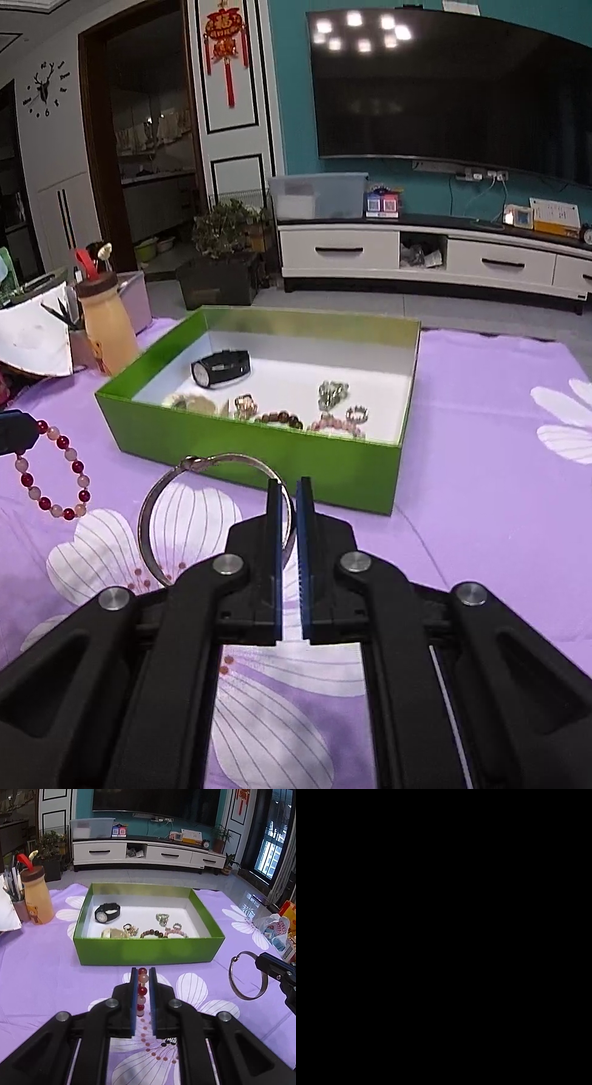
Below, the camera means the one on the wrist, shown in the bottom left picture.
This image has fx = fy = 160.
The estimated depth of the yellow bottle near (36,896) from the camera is 0.30 metres.
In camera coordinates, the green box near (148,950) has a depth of 0.28 metres.
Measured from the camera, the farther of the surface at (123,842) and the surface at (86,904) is the surface at (123,842).
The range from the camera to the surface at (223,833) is 1.87 metres.
